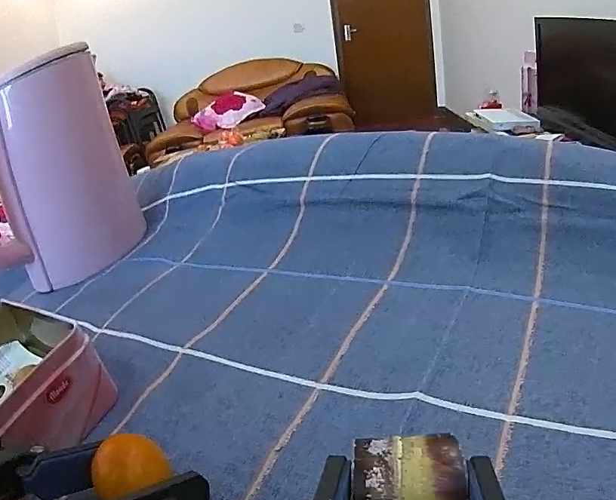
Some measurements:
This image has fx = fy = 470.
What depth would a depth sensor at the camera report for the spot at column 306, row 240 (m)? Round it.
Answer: 0.3 m.
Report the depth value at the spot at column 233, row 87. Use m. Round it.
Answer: 3.6 m.
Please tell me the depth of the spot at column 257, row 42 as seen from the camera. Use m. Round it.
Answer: 3.9 m.
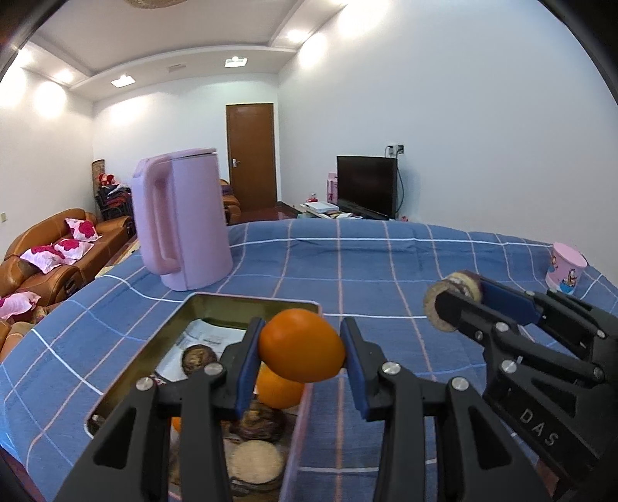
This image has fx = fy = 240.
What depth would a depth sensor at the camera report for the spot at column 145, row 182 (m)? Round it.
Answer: 0.2 m.
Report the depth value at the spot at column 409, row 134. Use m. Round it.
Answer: 1.4 m.
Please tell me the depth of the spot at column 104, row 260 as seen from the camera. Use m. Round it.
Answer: 1.8 m.
